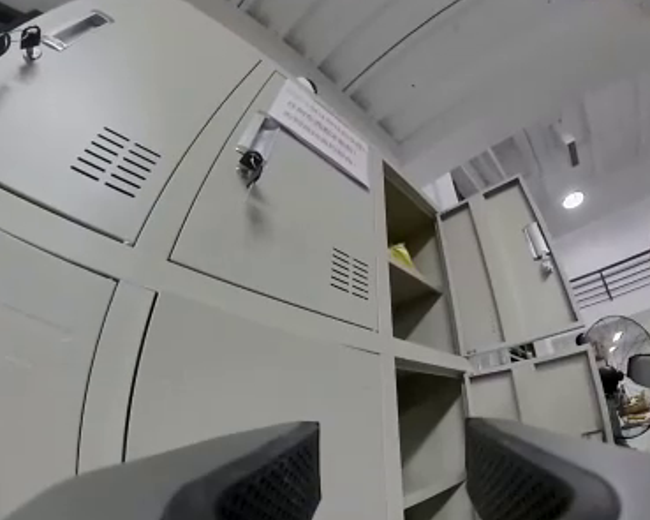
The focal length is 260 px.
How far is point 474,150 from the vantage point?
1.350 m

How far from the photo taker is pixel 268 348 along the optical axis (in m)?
0.246

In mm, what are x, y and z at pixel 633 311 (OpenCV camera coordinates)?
(6160, 911, 3065)

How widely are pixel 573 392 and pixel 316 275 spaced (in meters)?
0.476

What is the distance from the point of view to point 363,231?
425 millimetres

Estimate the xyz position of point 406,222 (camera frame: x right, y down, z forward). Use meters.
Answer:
(0.233, -0.112, 0.752)

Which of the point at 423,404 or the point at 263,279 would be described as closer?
the point at 263,279

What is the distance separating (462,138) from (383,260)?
1297 millimetres

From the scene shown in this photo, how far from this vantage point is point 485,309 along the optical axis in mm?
498

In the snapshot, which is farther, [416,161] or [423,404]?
[416,161]

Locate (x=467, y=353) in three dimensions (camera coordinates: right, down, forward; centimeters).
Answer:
(29.3, 19.6, 47.9)

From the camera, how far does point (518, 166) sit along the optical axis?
3.892 meters

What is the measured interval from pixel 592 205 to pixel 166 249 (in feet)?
23.225

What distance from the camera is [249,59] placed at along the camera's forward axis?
1.372 feet

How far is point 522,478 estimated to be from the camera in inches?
2.17

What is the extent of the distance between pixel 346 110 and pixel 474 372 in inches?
57.98

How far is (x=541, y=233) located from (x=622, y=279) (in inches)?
258.58

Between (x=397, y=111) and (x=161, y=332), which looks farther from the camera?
(x=397, y=111)

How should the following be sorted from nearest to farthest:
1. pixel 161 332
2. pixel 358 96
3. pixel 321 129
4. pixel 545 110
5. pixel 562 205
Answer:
pixel 161 332 → pixel 321 129 → pixel 545 110 → pixel 358 96 → pixel 562 205

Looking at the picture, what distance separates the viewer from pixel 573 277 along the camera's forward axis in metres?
4.335

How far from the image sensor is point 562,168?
363.0cm

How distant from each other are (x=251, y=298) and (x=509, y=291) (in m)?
0.503

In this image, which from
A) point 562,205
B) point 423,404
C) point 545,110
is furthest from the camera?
point 562,205
